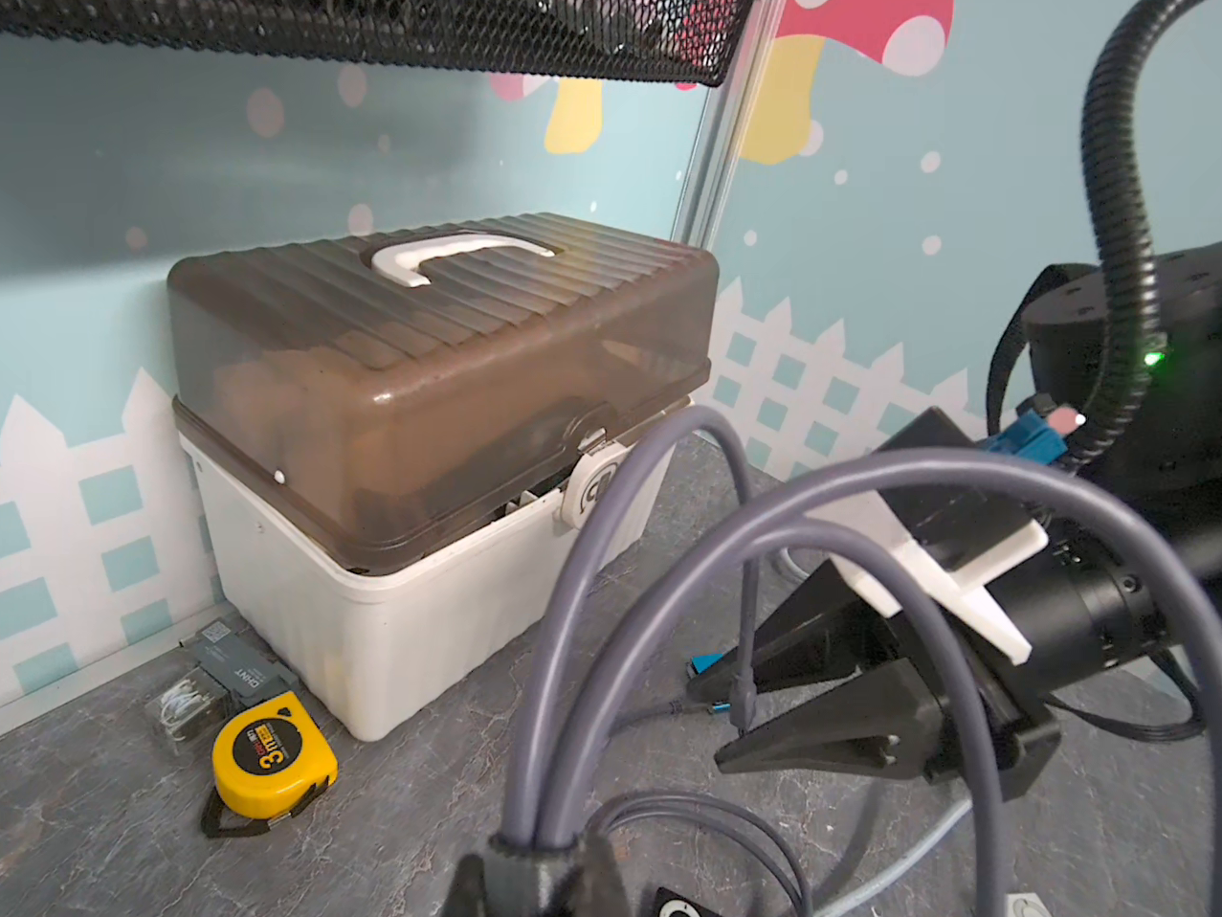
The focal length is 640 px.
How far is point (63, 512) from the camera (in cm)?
36.7
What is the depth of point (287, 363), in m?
0.276
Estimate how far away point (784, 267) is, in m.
0.680
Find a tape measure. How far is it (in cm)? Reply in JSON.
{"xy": [270, 759], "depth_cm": 33.9}
